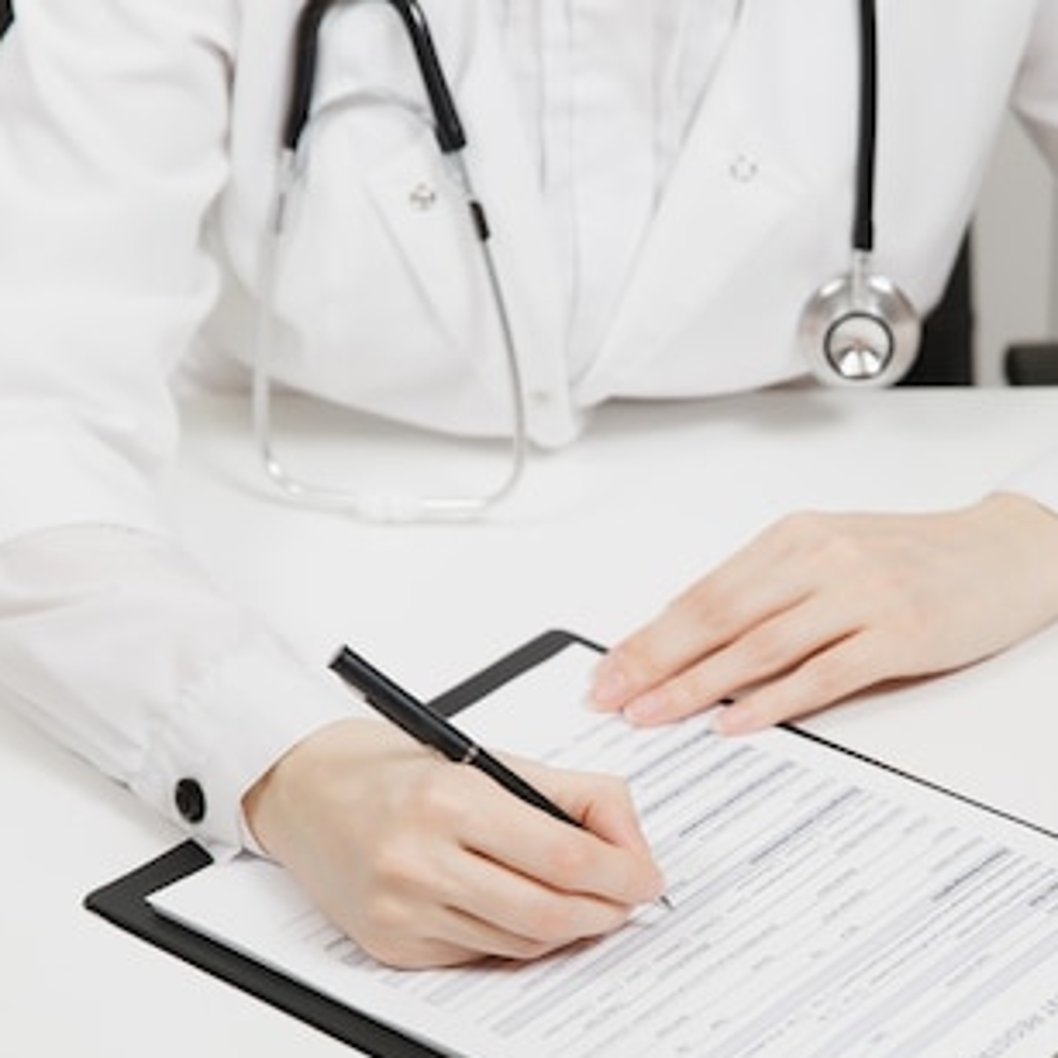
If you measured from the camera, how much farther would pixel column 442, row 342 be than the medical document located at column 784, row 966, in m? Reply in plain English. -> Roughly 0.33 m farther from the camera.
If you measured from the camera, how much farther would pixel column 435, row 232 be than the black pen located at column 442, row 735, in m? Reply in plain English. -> Roughly 0.25 m farther from the camera.
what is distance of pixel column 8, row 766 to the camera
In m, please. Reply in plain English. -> 1.48 m.
